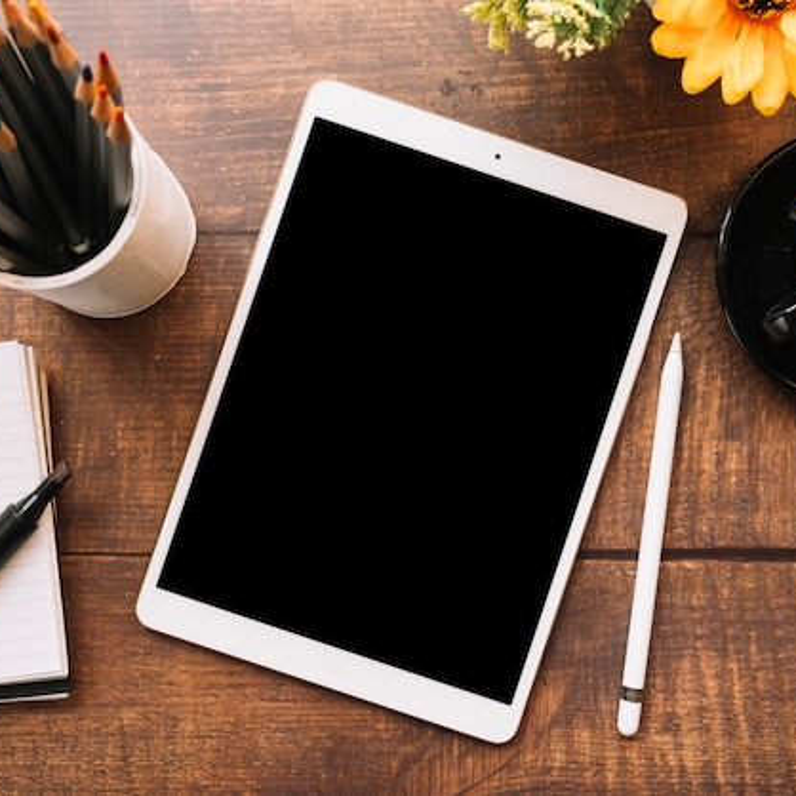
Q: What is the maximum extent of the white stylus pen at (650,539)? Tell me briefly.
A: Best guess, 17.4cm.
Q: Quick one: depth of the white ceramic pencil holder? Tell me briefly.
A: Its depth is about 57.1cm.
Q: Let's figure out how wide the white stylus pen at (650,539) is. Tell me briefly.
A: About 0.8cm across.
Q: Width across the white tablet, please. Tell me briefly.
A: It measures about 19.5cm.
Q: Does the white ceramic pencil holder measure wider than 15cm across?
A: no
